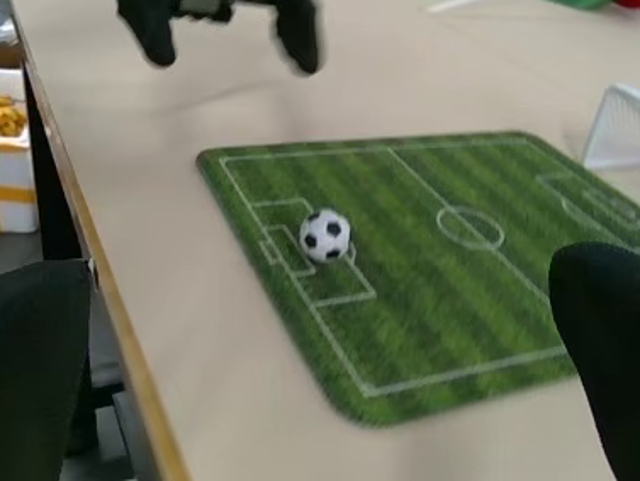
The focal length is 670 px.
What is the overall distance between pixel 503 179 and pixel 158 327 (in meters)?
0.231

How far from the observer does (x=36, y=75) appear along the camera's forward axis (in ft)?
1.390

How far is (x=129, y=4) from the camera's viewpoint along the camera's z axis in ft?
1.048

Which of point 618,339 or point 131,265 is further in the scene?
point 131,265

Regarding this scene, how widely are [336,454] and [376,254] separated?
117 millimetres

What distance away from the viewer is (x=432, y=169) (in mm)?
391

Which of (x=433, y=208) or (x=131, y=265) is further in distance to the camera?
(x=433, y=208)

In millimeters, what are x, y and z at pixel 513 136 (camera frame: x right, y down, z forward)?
(128, -69, 450)

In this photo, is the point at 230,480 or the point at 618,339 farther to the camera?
the point at 230,480

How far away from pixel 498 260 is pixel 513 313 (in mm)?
39

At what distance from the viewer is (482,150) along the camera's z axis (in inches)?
16.77

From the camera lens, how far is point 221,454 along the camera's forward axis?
0.205 meters

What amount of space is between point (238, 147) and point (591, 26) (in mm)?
559

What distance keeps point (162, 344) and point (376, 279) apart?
0.098 m

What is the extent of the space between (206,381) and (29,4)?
0.438m

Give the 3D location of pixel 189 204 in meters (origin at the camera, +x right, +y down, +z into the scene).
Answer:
(-0.063, -0.017, 0.323)

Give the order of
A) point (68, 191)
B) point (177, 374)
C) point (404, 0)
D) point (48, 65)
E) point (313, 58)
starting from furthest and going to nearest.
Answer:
point (404, 0) → point (48, 65) → point (313, 58) → point (68, 191) → point (177, 374)

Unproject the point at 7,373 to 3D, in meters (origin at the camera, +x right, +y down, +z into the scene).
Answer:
(-0.033, 0.014, 0.070)

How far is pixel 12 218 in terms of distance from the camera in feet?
4.767

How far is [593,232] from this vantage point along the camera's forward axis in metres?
0.357

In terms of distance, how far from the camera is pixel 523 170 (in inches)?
16.02

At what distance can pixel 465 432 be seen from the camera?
22.7 cm

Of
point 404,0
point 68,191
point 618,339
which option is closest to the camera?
point 618,339
